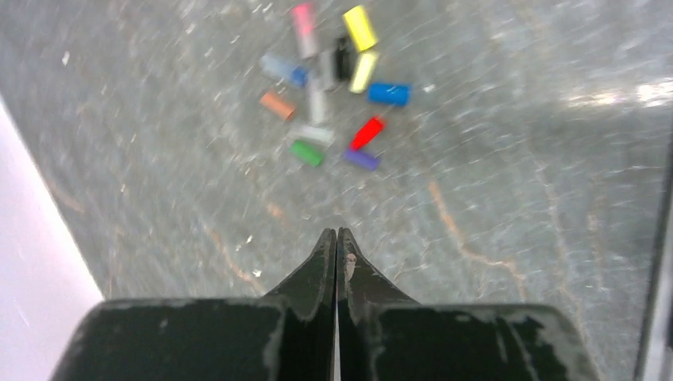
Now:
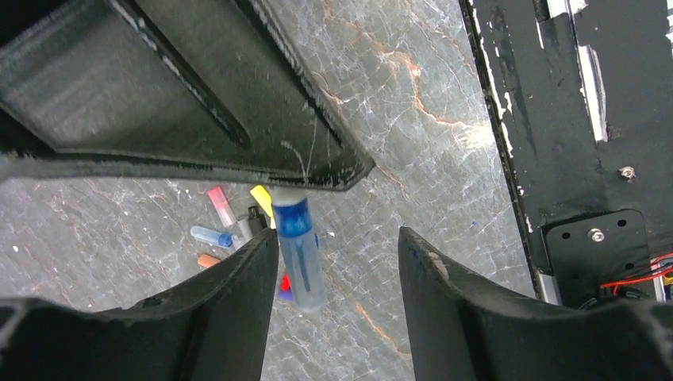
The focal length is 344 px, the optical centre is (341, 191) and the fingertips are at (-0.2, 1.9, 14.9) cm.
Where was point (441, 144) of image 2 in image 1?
out of view
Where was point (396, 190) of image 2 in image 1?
[527, 41]
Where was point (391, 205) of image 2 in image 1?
[515, 61]
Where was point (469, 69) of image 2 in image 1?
out of view
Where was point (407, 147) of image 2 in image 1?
out of view
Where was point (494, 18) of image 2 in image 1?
out of view
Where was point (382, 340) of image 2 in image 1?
[447, 233]
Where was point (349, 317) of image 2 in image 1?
[417, 198]
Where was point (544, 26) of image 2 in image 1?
out of view
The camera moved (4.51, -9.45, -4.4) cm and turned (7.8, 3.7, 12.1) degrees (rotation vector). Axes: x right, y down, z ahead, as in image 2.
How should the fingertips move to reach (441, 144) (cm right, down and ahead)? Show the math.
Match in image 1: out of view, so can't triangulate
Depth ≈ 28.3 cm
Right of the camera = (x − centre x) × depth / focal length = (441 − 341) × 28.3 / 344 = 8.2 cm
Down from the camera = (y − centre y) × depth / focal length = (144 − 191) × 28.3 / 344 = -3.9 cm
From the fingertips = (right, down, depth) − fingertips = (8.2, -3.9, 28.3) − (-0.2, 1.9, 14.9) = (8.4, -5.8, 13.4) cm
Would the fingertips close on that exact spot? no
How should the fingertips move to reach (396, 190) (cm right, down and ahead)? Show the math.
Match in image 1: (527, 41)
Lens distortion: small
Without the rotation = (527, 41) rotated by (-7.8, -3.7, -12.1) degrees = (463, 67)
Parallax in y = 67 − 190 = -123 px
Pixels from centre = 67 − 191 = -124 px
Depth = (focal length × move down − pixels from centre × move ahead) / parallax = (344 × (-9.45) − (-124) × (-4.4)) / (-123) = (-3250.8 − 545.6) / (-123) = -3796.4 / (-123) = 30.9 cm
Right of the camera = (x − centre x) × depth / focal length = (396 − 341) × 30.9 / 344 = 4.9 cm
Down from the camera = (y − centre y) × depth / focal length = (190 − 191) × 30.9 / 344 = -0.1 cm
From the fingertips = (right, down, depth) − fingertips = (4.9, -0.1, 30.9) − (-0.2, 1.9, 14.9) = (5.1, -2.0, 16.0) cm
Would the fingertips close on that exact spot? no
